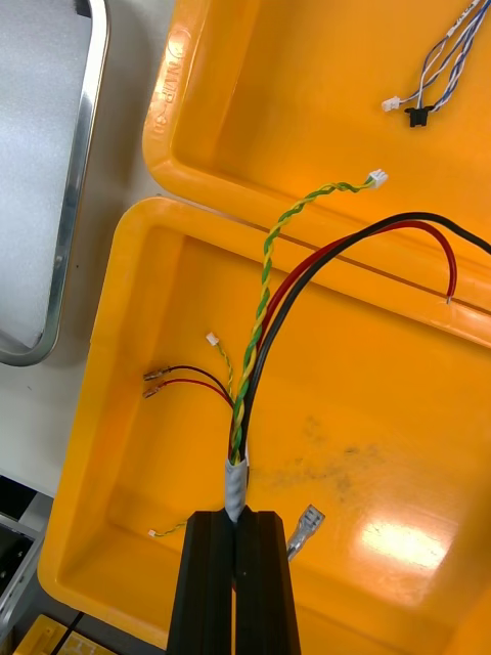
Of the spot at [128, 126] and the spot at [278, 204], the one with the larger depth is the spot at [128, 126].
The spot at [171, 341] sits 29.4 cm from the camera.
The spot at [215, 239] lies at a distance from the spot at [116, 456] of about 20.3 cm.
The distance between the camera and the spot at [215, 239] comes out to 20.5 cm.
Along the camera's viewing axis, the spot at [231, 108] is 24.6 cm out.
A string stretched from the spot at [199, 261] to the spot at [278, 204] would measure 9.3 cm.
